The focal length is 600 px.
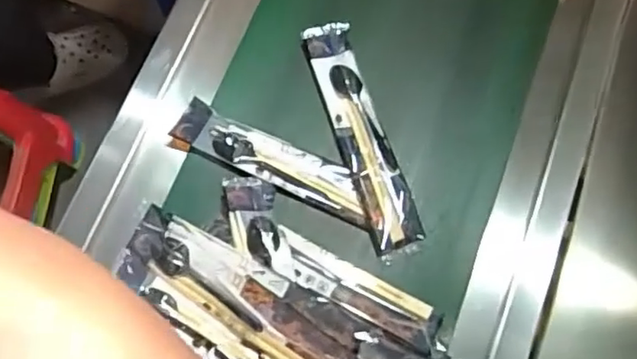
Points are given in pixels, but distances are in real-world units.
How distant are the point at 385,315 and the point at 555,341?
18.6 cm

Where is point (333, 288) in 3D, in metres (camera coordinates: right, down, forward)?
(0.014, 0.100, 0.551)

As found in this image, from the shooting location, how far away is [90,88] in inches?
49.48

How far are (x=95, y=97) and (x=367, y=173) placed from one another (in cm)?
86.9

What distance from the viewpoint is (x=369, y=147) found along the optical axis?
0.585 metres

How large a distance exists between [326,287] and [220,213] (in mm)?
121

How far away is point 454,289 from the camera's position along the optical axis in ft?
1.830

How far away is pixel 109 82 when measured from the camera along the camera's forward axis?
1.267 m

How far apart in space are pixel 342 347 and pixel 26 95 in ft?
3.312

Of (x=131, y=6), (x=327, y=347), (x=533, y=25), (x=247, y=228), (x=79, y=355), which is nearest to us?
(x=79, y=355)

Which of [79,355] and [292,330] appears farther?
[292,330]

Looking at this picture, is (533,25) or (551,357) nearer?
(551,357)

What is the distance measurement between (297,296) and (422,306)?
0.391ft

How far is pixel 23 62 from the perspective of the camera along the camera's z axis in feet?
4.729

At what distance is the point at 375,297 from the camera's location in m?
0.551

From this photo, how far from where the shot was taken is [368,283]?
1.829 feet

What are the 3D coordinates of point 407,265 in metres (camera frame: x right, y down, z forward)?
(0.084, 0.081, 0.567)

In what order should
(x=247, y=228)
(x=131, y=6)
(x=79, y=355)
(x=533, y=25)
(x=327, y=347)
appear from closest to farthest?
(x=79, y=355), (x=327, y=347), (x=247, y=228), (x=533, y=25), (x=131, y=6)

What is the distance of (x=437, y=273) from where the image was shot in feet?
1.854

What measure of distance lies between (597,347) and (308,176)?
32.7 centimetres

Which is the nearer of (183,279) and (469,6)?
(183,279)

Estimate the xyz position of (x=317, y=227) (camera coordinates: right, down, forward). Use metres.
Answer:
(-0.001, 0.046, 0.574)

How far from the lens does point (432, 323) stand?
540 millimetres
